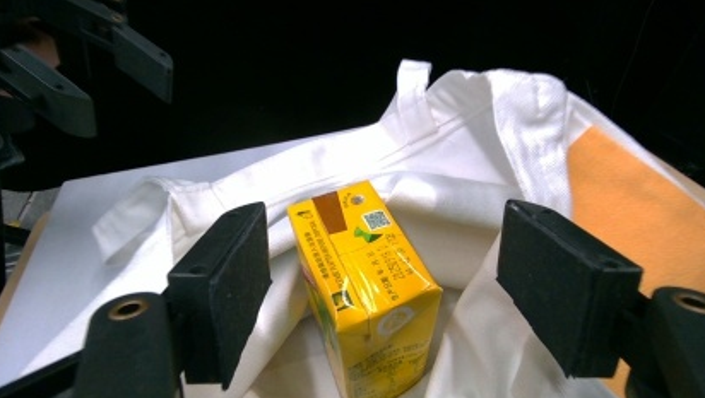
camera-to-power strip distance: power strip not visible
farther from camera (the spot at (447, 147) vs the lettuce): can't see any lettuce
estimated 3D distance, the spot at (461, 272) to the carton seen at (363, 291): 9.6 centimetres
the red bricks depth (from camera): red bricks not found
